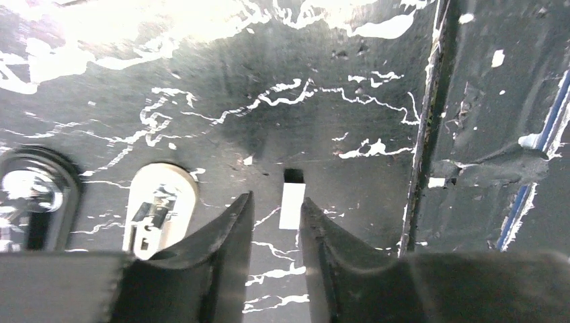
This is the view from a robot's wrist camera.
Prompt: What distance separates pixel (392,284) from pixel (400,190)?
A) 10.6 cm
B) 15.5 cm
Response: B

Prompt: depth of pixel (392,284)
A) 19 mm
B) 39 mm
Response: B

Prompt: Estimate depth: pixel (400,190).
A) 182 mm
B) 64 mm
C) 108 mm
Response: A

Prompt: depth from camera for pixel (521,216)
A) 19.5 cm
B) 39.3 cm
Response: A

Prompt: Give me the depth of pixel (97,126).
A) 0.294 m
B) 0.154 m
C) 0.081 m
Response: B

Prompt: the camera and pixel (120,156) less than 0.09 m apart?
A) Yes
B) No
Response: B

